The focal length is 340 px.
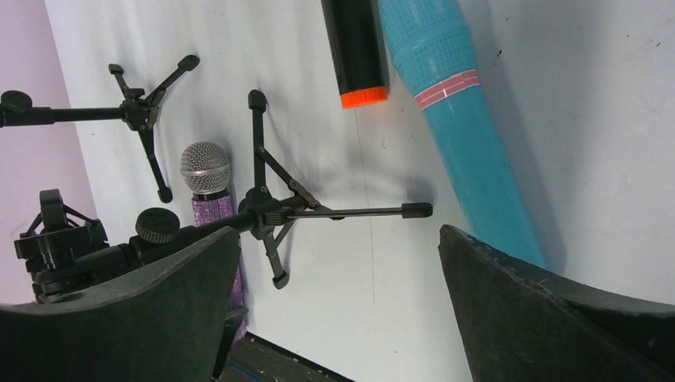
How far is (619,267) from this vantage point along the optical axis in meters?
0.184

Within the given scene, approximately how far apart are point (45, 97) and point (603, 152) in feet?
2.936

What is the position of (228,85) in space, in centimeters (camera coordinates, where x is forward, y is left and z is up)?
(35.3, 11.5, 11.1)

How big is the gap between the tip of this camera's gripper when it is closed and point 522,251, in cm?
11.1

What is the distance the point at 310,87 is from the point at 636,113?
0.707ft

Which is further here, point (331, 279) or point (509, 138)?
point (331, 279)

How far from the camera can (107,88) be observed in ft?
1.754

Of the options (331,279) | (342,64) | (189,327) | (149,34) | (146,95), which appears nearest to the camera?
(189,327)

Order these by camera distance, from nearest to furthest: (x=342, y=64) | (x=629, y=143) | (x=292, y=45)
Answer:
(x=629, y=143) < (x=342, y=64) < (x=292, y=45)

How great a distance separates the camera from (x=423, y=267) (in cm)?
25.9

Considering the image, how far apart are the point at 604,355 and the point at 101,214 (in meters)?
0.818

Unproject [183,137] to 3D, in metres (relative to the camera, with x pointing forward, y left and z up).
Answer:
(0.429, 0.197, 0.069)

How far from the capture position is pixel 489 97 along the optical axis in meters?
0.206

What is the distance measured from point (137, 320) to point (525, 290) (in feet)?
0.293

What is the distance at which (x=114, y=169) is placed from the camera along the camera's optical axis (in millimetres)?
592

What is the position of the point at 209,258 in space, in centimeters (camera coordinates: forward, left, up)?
(11.5, 4.4, -2.2)

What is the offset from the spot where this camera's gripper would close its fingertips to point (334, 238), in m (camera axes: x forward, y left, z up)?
(0.159, 0.004, -0.024)

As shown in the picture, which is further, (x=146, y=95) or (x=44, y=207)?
(x=146, y=95)

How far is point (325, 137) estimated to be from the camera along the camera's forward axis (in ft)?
0.953

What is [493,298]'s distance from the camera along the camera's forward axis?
3.89 inches

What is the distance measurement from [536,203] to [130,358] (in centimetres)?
21.0

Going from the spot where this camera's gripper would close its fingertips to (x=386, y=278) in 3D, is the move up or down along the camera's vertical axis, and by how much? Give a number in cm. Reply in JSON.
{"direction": "down", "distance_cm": 5.4}

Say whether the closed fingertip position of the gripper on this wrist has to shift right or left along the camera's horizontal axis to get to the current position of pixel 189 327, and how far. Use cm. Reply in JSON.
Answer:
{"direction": "left", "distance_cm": 4.4}

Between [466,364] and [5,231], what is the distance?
82.3cm

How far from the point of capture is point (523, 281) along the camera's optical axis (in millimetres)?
85

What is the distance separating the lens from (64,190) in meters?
0.704

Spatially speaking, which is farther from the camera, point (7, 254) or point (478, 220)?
point (7, 254)
